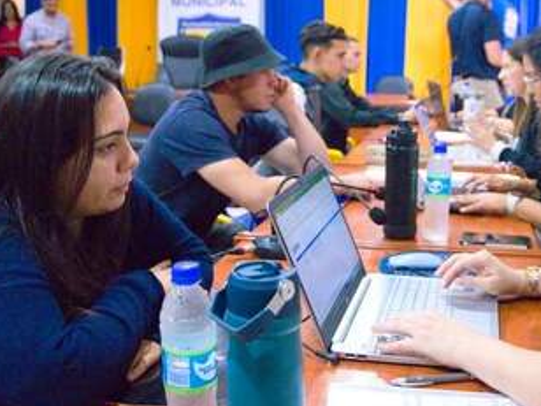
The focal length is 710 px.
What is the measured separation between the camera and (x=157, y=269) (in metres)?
1.45

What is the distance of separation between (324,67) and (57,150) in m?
3.12

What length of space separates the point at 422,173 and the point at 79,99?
4.71 feet

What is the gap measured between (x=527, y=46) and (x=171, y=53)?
4.94 metres

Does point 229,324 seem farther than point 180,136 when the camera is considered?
No

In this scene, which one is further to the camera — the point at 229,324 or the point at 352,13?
the point at 352,13

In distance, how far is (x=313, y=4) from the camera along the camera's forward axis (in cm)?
795

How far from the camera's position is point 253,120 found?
102 inches

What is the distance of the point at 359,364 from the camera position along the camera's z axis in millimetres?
1072

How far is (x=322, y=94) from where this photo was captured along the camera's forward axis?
3.92 m

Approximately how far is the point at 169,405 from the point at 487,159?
2.42m

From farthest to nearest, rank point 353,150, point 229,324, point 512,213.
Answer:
point 353,150
point 512,213
point 229,324

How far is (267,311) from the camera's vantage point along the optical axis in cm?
70

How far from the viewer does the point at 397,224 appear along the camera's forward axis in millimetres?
1760

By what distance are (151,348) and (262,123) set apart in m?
1.62

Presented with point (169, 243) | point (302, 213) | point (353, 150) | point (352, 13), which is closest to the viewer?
point (302, 213)

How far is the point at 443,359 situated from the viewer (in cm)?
101

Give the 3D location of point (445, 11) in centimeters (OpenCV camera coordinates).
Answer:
(187, -205, 746)

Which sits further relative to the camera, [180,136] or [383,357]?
[180,136]

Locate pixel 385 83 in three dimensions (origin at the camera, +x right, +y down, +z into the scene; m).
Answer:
(1.15, -1.20, 7.03)

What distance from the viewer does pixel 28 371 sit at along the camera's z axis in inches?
36.7

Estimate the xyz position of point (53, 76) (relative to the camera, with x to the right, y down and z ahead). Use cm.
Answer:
(-33, -20, 113)

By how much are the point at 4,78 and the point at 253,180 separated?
0.99m
